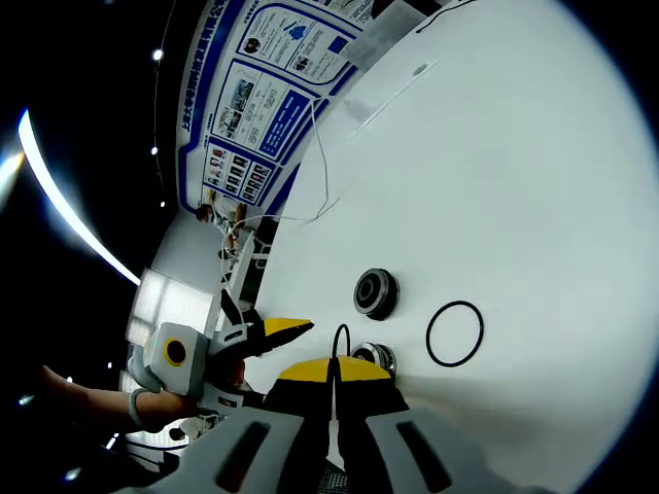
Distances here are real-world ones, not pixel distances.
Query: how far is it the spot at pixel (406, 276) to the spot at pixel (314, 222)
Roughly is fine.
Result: 29 centimetres
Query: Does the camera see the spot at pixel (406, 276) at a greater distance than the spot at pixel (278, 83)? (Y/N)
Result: N
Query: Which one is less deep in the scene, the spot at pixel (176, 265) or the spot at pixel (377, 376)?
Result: the spot at pixel (377, 376)
